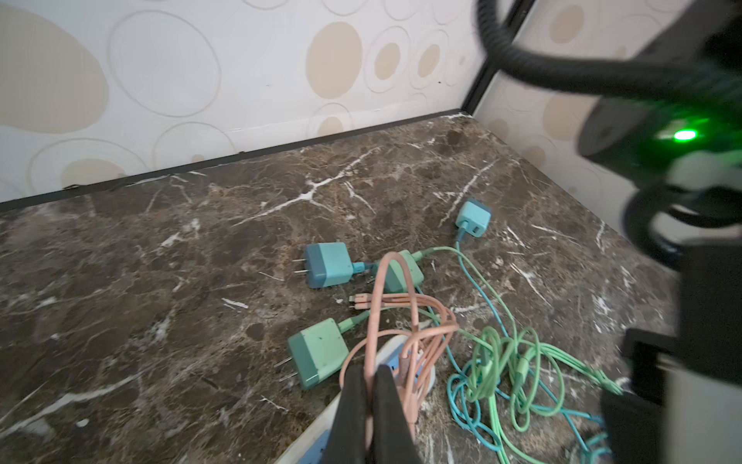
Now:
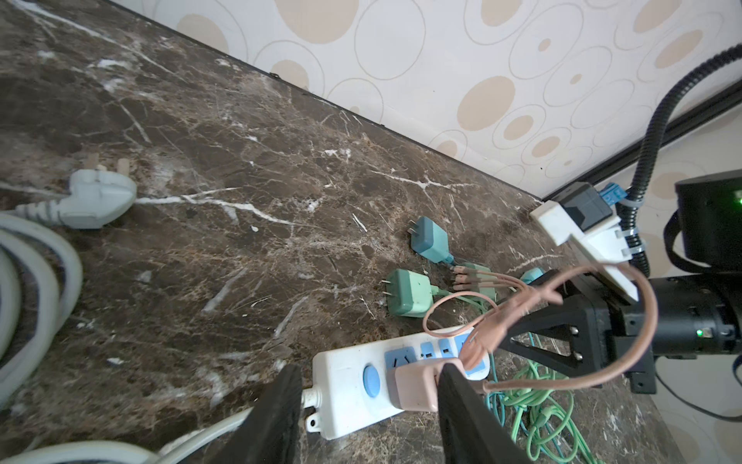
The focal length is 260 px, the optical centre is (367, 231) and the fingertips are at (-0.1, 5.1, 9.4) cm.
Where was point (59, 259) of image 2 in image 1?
out of view
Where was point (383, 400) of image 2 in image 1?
out of view
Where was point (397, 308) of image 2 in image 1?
[305, 384]
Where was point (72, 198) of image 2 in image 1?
out of view
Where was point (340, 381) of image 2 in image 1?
out of view
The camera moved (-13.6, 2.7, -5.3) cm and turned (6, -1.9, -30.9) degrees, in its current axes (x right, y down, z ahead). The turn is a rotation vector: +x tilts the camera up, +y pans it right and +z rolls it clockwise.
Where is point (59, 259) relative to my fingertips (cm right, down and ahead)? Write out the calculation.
In image 1: out of view, so can't triangulate
Estimated depth ≈ 15.2 cm
Right of the camera ≈ -18.1 cm
Down from the camera ≈ 1.5 cm
Offset = (right, down, depth) - fingertips = (-18.1, 1.5, 15.2) - (-0.1, 5.1, 9.4) = (-18.0, -3.6, 5.8) cm
Between the fingers? no
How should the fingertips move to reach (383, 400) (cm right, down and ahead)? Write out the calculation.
In image 1: out of view, so can't triangulate
Estimated depth ≈ 19.4 cm
Right of the camera ≈ 1.2 cm
Down from the camera ≈ 11.8 cm
Offset = (right, down, depth) - fingertips = (1.2, 11.8, 19.4) - (-0.1, 5.1, 9.4) = (1.3, 6.7, 10.0) cm
Between the fingers? no
